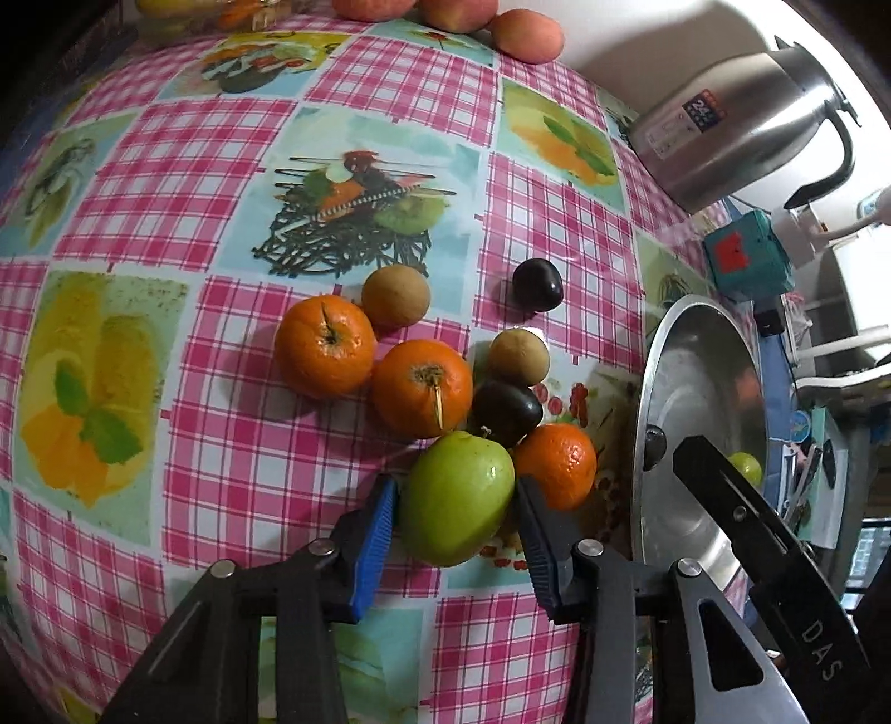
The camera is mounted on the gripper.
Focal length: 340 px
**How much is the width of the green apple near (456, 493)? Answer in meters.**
0.036 meters

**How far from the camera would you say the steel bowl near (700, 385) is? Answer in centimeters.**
22.4 centimeters

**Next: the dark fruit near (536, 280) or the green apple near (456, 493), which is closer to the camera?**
The green apple

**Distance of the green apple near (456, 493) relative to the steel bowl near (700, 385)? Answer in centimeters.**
23.6 centimeters

